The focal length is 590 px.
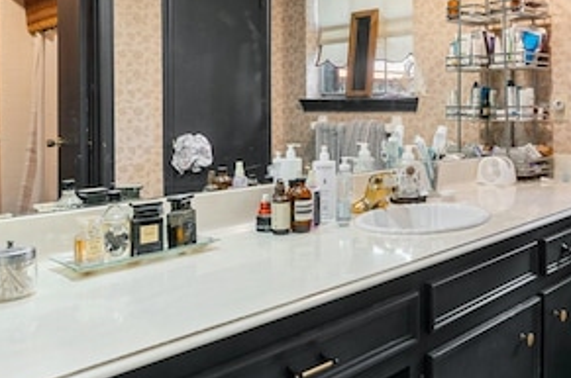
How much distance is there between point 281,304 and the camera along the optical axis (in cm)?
110

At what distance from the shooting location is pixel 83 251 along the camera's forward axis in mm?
1359

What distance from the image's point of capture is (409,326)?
4.38 ft

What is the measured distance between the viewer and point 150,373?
95 centimetres

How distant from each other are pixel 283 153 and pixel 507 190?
3.44ft

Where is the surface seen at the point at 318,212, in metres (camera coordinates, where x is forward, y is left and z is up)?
(1.73, -0.10, -0.06)

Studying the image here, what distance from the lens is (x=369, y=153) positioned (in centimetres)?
200

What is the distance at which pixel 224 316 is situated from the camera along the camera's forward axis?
1047 mm

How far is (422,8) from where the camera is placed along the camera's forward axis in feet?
7.04

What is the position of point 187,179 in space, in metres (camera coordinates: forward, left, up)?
(1.57, 0.23, 0.03)

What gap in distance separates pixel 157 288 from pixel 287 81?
0.69 meters

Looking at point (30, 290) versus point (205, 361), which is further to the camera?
point (30, 290)

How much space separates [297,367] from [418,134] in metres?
1.26

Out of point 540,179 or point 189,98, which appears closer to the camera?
point 189,98

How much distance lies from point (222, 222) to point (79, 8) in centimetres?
63

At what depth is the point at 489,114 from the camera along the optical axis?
248cm

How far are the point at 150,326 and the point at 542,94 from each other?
210cm

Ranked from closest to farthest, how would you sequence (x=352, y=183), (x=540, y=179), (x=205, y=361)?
1. (x=205, y=361)
2. (x=352, y=183)
3. (x=540, y=179)

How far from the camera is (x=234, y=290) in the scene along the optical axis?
1181mm

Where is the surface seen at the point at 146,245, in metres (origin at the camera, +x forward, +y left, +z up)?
(1.44, 0.30, -0.12)

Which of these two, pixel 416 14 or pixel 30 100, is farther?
pixel 416 14

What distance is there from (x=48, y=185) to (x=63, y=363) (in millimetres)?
584

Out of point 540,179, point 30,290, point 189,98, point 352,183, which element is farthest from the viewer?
point 540,179
